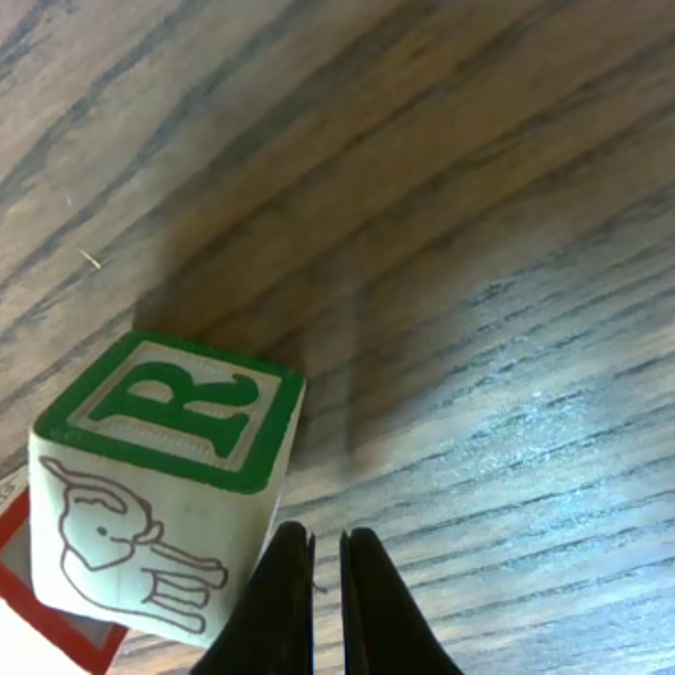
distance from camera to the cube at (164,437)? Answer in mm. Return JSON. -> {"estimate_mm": 77}
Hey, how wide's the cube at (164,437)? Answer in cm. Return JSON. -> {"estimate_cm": 3.1}
